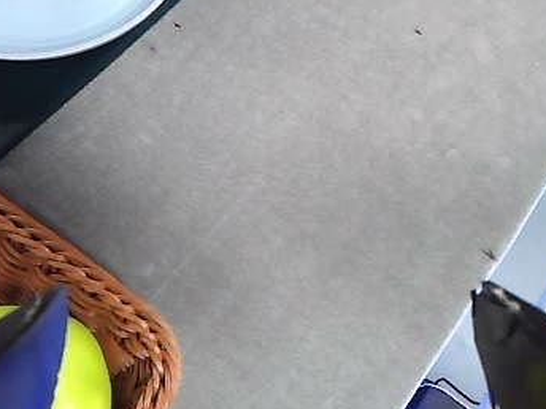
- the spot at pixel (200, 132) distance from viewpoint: 44.4 cm.
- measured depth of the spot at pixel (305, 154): 44.8 cm.
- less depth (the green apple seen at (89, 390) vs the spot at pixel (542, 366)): The spot at pixel (542, 366).
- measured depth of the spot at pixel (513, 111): 47.6 cm.
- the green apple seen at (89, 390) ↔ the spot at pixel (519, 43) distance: 36.4 cm.
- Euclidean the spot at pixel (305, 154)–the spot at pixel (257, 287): 9.0 cm.
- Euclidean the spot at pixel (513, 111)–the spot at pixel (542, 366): 41.1 cm.
